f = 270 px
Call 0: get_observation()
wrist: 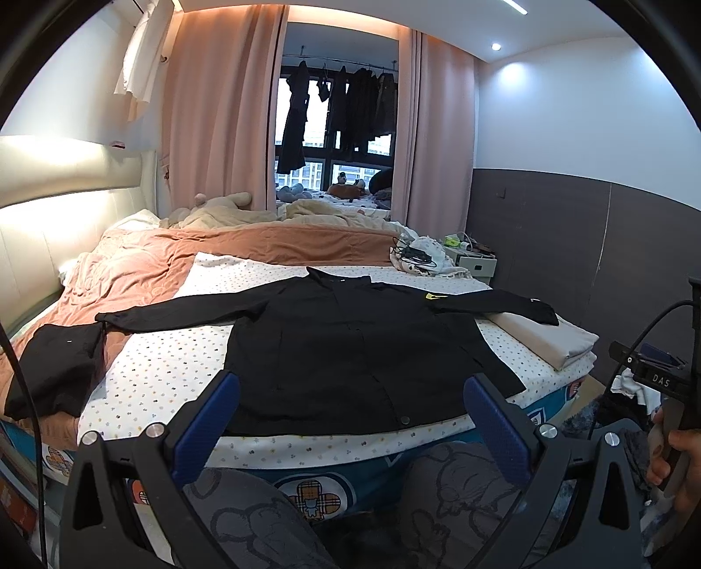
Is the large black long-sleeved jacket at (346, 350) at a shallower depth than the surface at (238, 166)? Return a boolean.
true
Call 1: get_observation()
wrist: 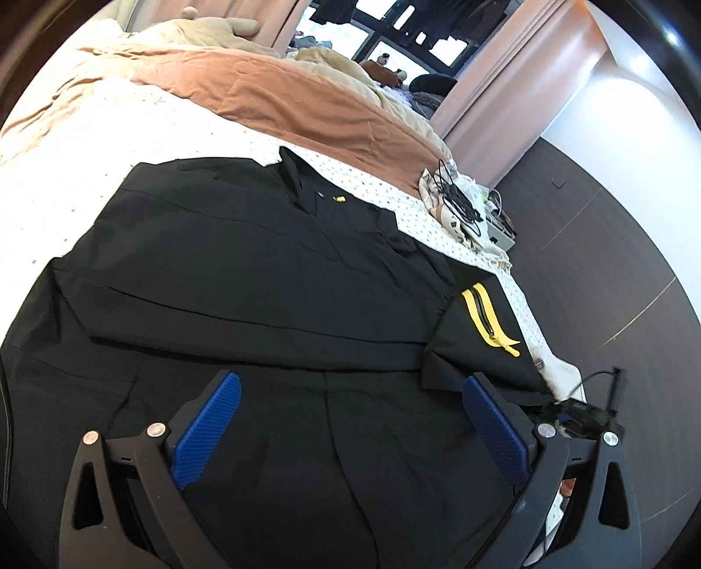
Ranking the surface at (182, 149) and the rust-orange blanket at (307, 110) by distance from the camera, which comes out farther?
The rust-orange blanket at (307, 110), it's more distant.
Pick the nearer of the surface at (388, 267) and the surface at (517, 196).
I'd say the surface at (388, 267).
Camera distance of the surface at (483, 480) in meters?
It's roughly 0.185 m from the lens.
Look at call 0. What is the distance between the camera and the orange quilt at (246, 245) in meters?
About 1.065 m from the camera.
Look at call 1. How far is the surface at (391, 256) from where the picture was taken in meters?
I'd say 0.368 m.
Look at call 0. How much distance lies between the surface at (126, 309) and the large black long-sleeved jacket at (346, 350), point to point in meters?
Around 0.675 m.
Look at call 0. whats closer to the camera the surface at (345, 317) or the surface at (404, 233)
The surface at (345, 317) is closer to the camera.
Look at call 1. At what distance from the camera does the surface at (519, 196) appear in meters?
About 1.464 m from the camera.
